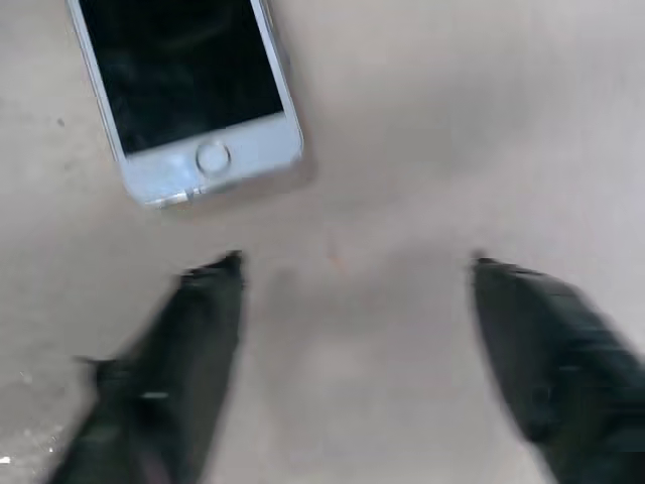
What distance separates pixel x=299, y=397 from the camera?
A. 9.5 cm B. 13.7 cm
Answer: B
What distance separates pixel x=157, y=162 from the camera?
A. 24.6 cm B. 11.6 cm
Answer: B
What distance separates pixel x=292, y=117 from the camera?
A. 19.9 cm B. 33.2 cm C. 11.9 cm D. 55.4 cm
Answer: C
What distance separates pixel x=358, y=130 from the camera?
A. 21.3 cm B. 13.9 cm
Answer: B
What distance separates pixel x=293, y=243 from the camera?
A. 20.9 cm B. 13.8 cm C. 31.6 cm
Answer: B
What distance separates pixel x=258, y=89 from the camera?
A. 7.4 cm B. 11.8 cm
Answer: B
